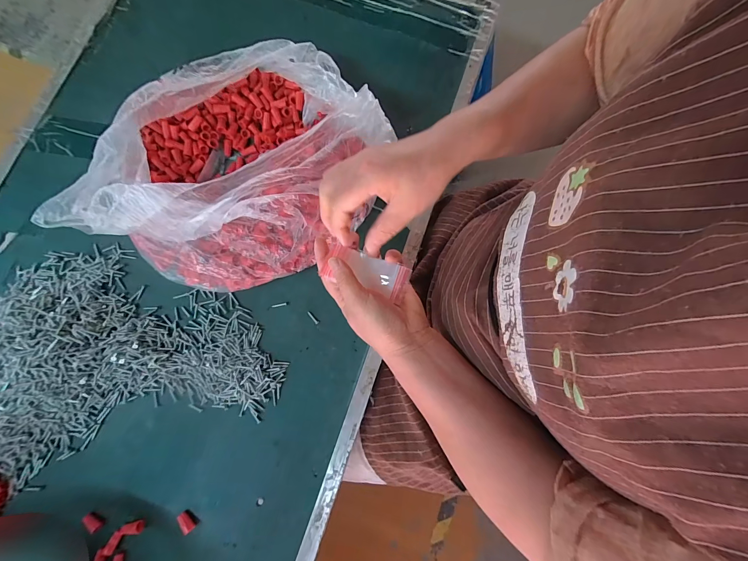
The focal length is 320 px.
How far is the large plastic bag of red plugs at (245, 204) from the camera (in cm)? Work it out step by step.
Endpoints: (326, 52), (153, 267)
Actual size ~ 35.6 cm
Apparent size = sqrt((326 - 153)**2 + (267 - 52)**2) = 276 px
Distance = focal length * actual size / apparent size = 320 * 35.6 / 276 = 41.3 cm
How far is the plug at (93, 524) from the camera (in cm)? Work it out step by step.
Endpoints: (86, 531), (103, 518)
Actual size ~ 2.5 cm
Apparent size = sqrt((103 - 86)**2 + (531 - 518)**2) = 21 px
Distance = focal length * actual size / apparent size = 320 * 2.5 / 21 = 38.1 cm
